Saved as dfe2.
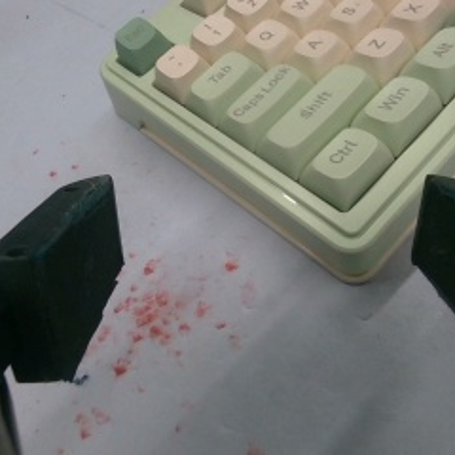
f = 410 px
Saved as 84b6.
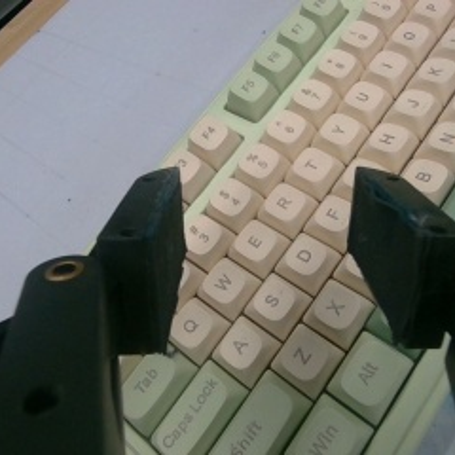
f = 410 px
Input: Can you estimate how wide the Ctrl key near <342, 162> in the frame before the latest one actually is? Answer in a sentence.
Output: From the image, the width of the Ctrl key near <342, 162> in the frame before the latest one is estimated at 2.2 centimeters.
